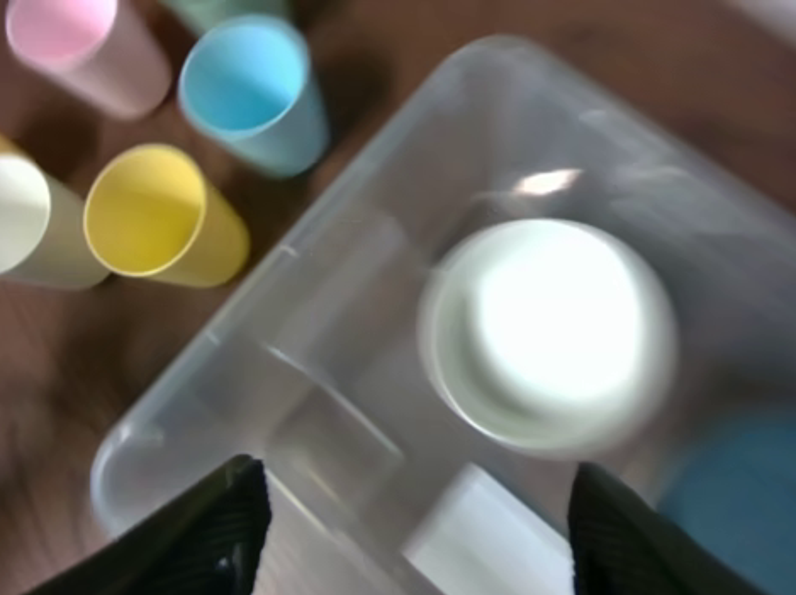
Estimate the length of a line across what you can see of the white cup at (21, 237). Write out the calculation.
Physical span ≈ 7.2 cm
Edges: (16, 279), (31, 163)
Span in pixels = √((31 - 16)² + (279 - 163)²) = 117 px
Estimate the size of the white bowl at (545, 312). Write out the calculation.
Physical span ≈ 13.1 cm
Edges: (420, 337), (674, 337)
Span in pixels = 674 - 420 = 254 px
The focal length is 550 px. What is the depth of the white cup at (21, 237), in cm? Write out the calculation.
Depth = focal length × physical span / span in pixels = 550 × 7.2 / 117 = 33.8 cm
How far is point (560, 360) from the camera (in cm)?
31.0
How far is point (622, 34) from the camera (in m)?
0.38
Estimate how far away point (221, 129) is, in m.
0.33
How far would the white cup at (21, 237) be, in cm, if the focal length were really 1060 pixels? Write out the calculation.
Depth = focal length × physical span / span in pixels = 1060 × 7.2 / 117 = 65.2 cm
